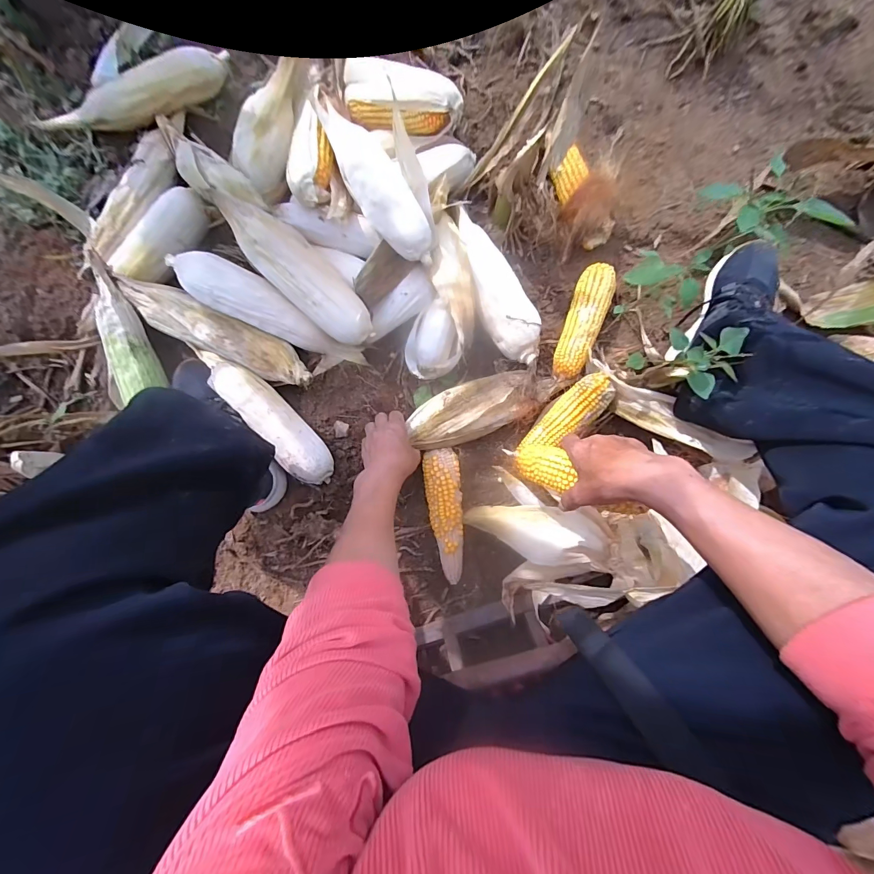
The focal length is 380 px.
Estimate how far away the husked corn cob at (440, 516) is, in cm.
59.0
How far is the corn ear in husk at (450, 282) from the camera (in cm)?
58.0
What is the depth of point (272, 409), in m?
0.528
